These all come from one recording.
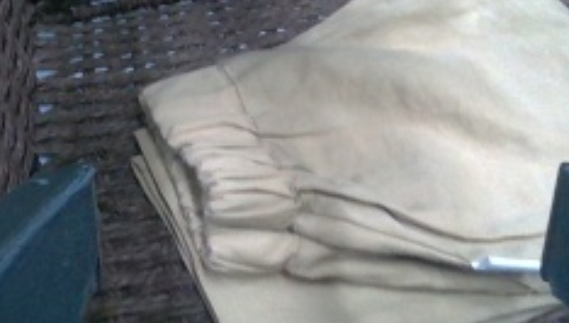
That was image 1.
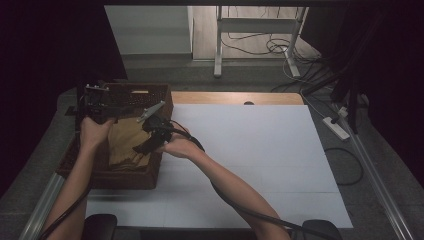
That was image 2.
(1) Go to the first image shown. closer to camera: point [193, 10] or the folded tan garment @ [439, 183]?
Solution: The folded tan garment @ [439, 183]
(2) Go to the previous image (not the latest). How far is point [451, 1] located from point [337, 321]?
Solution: 6.8 inches
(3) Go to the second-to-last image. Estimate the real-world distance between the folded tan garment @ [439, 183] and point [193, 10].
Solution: 6.9 inches
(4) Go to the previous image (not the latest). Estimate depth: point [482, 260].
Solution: 7.5 inches
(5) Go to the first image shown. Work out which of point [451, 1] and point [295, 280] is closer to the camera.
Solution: Point [295, 280]
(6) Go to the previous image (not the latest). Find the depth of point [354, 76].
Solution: 9.3 inches
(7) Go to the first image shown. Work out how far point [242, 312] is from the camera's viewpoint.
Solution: 7.9 inches
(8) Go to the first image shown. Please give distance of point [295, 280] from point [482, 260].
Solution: 2.7 inches
